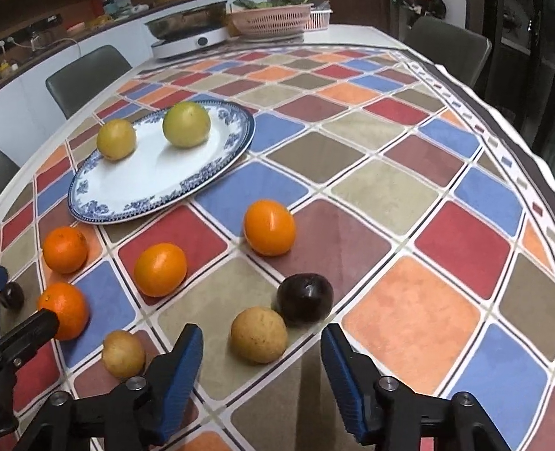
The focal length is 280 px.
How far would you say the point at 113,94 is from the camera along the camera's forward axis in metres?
0.543

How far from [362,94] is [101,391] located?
0.419 meters

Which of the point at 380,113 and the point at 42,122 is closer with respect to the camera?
the point at 380,113

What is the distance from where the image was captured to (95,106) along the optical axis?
1.682 ft

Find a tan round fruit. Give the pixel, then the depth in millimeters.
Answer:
(258,334), 119 millimeters

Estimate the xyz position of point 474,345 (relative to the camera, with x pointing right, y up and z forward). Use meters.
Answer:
(0.115, -0.064, 0.120)

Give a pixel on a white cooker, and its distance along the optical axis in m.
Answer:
[189, 30], 0.624 m

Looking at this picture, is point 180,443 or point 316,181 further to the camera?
point 316,181

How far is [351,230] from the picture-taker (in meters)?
0.184

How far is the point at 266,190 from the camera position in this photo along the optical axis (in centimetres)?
21.8

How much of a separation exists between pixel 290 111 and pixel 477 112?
0.289 metres

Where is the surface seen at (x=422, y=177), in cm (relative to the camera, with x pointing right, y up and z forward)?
(12.5, 4.5, 21.6)

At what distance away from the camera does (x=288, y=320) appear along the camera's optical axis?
0.144 meters

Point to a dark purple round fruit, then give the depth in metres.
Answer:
(305, 296), 0.130 metres

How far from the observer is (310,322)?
0.134 m

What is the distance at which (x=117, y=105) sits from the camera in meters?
0.462

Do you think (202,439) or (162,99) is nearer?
(202,439)

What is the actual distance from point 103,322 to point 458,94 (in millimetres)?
557

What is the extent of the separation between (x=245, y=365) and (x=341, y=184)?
0.150m

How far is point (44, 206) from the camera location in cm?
26.2
